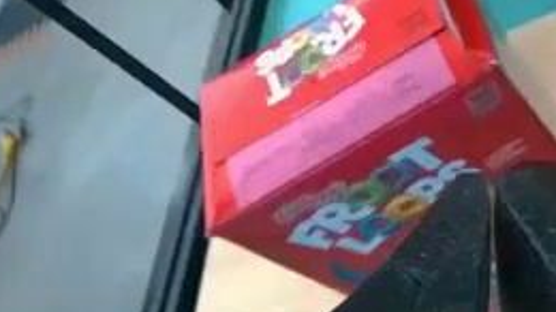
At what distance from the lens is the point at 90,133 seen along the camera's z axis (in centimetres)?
257.4

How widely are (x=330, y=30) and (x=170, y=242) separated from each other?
0.981 ft

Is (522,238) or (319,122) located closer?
(522,238)

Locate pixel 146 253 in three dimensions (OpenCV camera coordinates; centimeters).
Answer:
(-33.5, 25.3, 200.0)

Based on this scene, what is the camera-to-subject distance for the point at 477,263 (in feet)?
0.241

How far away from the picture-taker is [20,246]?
8.099 feet

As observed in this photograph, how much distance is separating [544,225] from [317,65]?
7.1 centimetres

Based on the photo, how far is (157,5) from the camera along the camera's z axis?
2783 mm

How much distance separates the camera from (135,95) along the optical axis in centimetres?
251.2

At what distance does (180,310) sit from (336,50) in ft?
0.931

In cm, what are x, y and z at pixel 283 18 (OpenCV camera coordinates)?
(0.5, -10.0, 50.4)

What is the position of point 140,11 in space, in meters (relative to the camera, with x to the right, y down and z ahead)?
(-0.527, -0.571, 2.844)

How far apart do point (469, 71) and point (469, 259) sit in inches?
2.04

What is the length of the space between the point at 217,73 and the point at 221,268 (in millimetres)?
182

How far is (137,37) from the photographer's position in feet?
8.957

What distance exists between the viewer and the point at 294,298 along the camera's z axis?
30.1 cm

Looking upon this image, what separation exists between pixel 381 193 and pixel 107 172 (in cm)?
229.5

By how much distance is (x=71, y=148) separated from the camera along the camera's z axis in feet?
8.524

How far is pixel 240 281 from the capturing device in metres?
0.329
